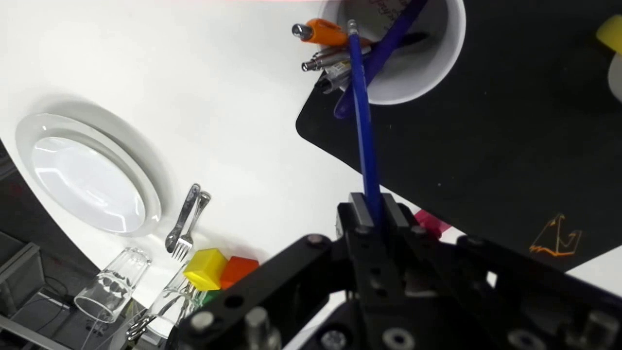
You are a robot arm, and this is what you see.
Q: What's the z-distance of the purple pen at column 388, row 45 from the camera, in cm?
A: About 24 centimetres
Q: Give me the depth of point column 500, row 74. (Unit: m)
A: About 0.30 metres
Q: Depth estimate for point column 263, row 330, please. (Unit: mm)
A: About 84 millimetres
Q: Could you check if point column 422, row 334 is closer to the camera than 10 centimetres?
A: Yes
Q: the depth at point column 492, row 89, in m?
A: About 0.31 metres
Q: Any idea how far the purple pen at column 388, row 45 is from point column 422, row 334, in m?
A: About 0.21 metres
